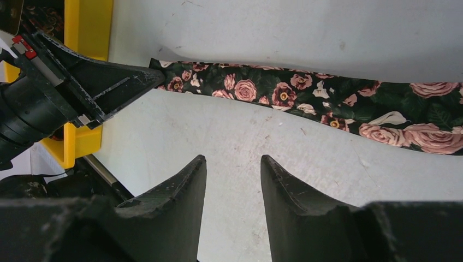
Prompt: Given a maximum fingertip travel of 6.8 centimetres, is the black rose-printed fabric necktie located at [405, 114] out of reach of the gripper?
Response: yes

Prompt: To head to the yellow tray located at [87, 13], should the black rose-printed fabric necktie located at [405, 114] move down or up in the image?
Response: up

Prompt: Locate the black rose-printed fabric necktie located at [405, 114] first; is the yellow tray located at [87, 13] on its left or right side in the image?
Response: left

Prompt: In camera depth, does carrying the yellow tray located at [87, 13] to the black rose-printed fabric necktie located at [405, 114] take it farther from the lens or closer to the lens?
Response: closer

